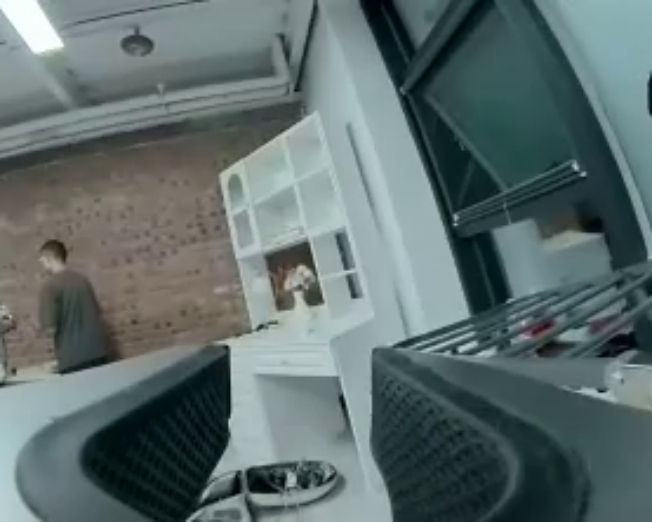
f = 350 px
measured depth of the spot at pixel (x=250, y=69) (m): 2.80
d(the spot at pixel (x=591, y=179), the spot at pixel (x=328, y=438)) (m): 2.02
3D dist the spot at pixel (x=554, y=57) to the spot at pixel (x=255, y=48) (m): 2.38
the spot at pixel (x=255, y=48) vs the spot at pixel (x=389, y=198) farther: spot at pixel (x=255, y=48)
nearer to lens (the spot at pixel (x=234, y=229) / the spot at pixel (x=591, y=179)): spot at pixel (x=591, y=179)
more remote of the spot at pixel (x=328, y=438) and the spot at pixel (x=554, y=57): spot at pixel (x=328, y=438)
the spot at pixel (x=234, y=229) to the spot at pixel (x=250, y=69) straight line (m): 1.50
